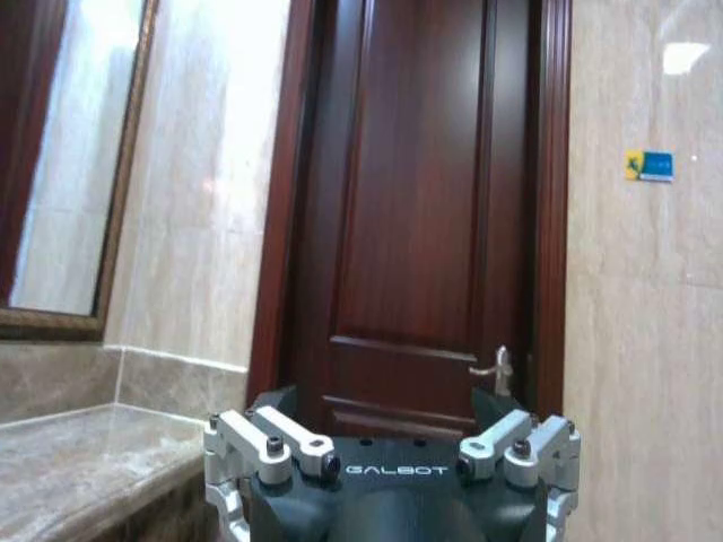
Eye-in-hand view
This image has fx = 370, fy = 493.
[request] Please tell me the depth of the spot at (x=418, y=168) as seen from the camera. Give it in mm.
[reply] The depth is 1166 mm.
[request] Depth to the spot at (x=408, y=312), please. Give it in mm.
[reply] It's about 1105 mm away.
[request] So how far away from us is the spot at (x=176, y=36) in this picture (mm)?
[reply] That's 1168 mm.
